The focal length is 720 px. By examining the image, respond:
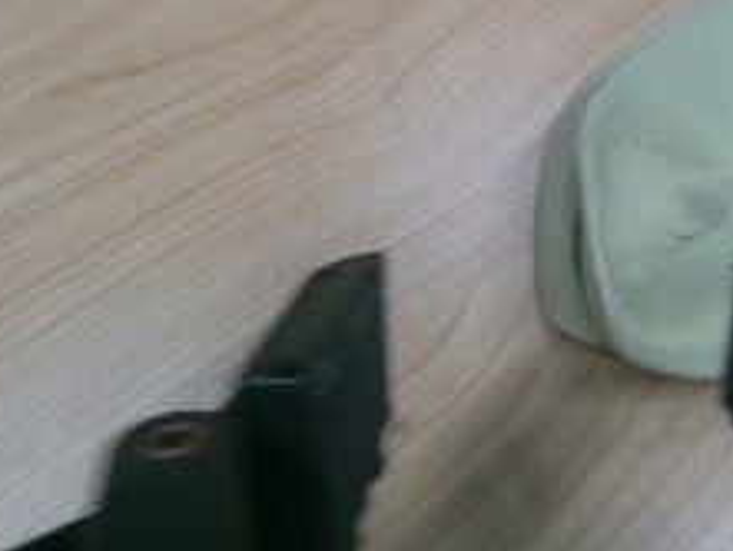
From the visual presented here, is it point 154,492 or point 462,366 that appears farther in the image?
point 462,366

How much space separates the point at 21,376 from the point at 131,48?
0.255 ft

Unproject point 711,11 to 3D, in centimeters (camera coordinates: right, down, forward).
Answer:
(8.4, -6.5, 16.6)

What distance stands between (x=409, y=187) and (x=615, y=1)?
0.245 feet

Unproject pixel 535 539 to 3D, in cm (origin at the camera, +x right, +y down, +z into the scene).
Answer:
(3.0, 4.7, 12.5)

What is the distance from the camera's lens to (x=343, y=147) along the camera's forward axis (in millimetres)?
162

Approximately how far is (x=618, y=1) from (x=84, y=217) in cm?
13.3

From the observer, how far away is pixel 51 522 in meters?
0.134

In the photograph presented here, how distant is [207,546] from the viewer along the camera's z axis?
2.32 inches

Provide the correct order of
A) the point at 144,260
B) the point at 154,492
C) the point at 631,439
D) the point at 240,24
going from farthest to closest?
the point at 240,24, the point at 144,260, the point at 631,439, the point at 154,492

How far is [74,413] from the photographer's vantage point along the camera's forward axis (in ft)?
0.465

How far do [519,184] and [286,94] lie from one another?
56 mm

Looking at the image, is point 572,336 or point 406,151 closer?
point 572,336

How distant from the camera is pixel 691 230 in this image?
5.76 inches

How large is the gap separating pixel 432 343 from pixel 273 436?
7.0cm

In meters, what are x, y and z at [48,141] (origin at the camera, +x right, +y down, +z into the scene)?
(-0.066, -0.029, 0.168)

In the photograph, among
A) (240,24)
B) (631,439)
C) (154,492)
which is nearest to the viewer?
(154,492)

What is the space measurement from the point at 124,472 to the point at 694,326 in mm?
112

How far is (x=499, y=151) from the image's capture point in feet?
0.519

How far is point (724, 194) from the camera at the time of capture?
0.486 ft

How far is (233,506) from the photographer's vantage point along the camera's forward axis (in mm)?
64

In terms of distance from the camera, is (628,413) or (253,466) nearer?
(253,466)

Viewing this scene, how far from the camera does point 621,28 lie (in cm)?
17.0
